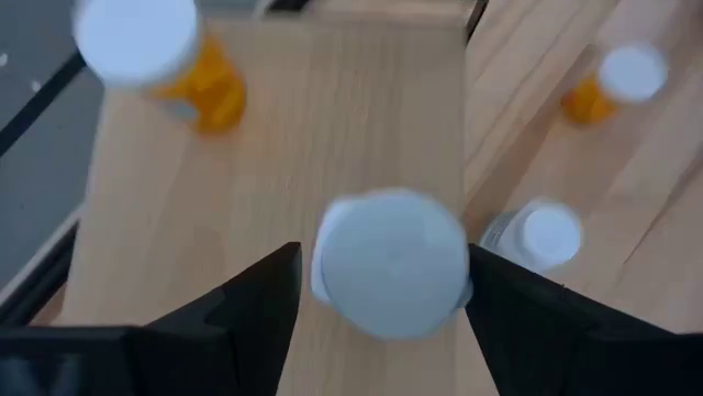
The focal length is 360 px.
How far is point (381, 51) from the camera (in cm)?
19.2
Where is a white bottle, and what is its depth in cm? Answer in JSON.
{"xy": [390, 257], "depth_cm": 9.4}
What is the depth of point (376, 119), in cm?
18.7
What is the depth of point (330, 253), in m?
0.10
